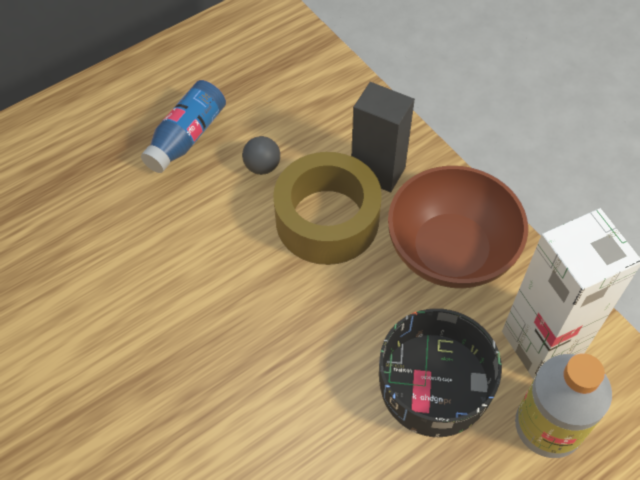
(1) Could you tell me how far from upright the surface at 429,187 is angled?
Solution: Roughly 27 degrees.
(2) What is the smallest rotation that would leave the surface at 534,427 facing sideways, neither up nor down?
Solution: Roughly 0 degrees.
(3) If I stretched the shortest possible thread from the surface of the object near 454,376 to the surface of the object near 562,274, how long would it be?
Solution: Roughly 3.3 cm.
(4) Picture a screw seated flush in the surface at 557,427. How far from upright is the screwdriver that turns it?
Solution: Roughly 90 degrees.
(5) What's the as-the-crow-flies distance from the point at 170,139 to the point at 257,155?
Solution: Roughly 9.9 cm.
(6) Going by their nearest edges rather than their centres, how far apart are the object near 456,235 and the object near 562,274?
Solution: Roughly 3.7 cm.
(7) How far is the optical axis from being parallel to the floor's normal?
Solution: Roughly 31 degrees.
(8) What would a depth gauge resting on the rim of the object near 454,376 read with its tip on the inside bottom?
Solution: Roughly 4.8 cm.
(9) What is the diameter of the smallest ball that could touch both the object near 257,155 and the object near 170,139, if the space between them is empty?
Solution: Roughly 5.6 cm.
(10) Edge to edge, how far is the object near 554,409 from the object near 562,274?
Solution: Roughly 1.4 cm.
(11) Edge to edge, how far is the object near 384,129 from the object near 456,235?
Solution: Roughly 2.2 cm.
